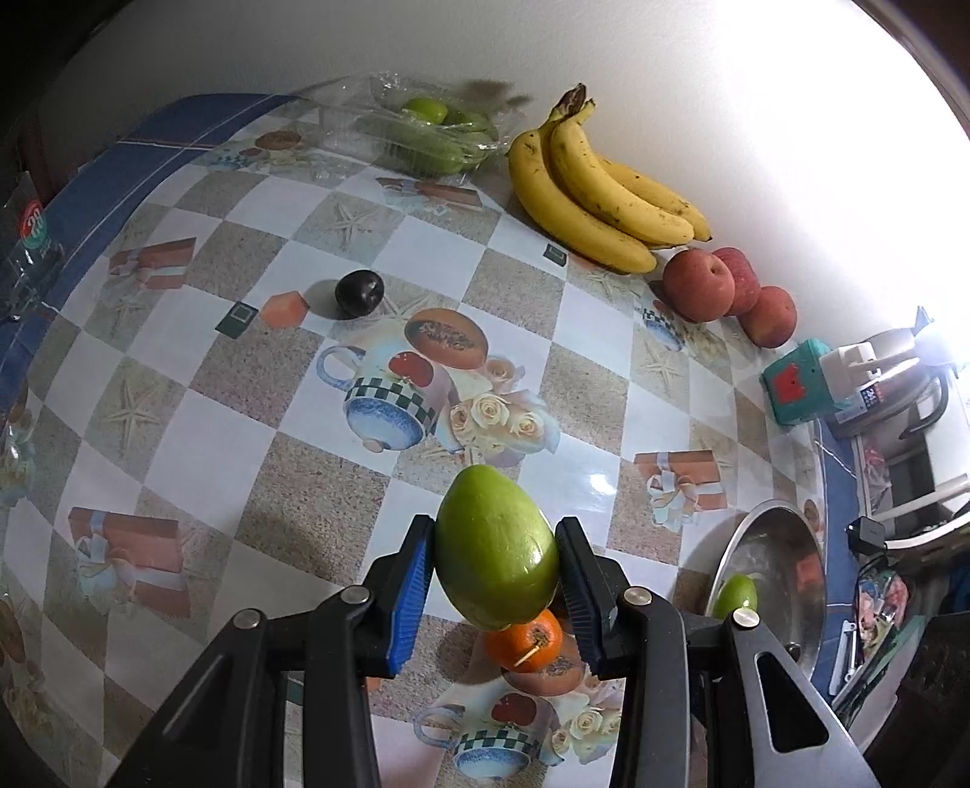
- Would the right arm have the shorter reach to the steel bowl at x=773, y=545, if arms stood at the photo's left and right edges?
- yes
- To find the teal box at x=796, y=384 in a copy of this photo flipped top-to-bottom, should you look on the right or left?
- right
